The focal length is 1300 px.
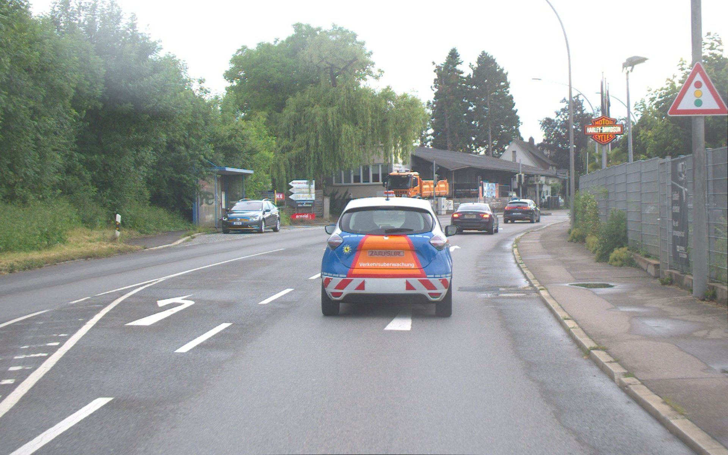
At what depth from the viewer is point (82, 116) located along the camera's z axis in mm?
42243

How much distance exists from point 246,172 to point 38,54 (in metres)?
30.1

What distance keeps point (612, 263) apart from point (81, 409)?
2014 cm

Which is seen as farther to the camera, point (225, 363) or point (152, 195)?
point (152, 195)

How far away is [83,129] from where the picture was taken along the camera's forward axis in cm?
4342

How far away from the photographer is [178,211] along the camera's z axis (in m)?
57.0

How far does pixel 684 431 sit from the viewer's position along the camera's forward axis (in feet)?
27.2

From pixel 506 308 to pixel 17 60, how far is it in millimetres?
17964

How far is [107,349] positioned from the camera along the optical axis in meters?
13.0

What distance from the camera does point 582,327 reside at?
1495cm

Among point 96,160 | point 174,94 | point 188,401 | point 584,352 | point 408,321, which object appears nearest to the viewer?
point 188,401

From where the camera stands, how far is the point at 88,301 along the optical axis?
18.8 metres

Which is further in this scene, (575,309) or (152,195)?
(152,195)

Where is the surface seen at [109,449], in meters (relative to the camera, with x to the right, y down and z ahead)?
(-1.52, 1.36, 7.82)

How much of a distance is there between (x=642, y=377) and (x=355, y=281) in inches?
226

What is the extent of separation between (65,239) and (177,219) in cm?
2122

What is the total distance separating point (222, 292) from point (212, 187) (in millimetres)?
40071

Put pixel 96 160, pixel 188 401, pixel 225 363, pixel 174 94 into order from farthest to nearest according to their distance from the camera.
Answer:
1. pixel 174 94
2. pixel 96 160
3. pixel 225 363
4. pixel 188 401

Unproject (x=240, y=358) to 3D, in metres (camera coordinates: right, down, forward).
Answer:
(-1.16, 1.28, 12.39)

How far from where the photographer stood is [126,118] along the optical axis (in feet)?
163

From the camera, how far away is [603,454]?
25.9 feet

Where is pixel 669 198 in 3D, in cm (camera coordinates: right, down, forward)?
(563, -45, 2373)
